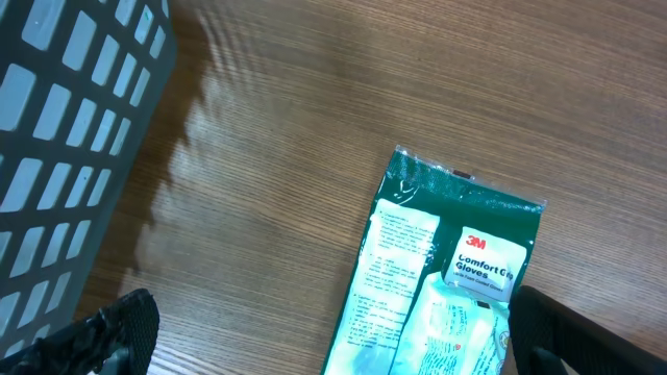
[INFO] jaw tips to the packet at (448, 241) forward along the tool axis: 15.4 cm.
[INFO] required lateral move for the packet at (448, 241): Right.
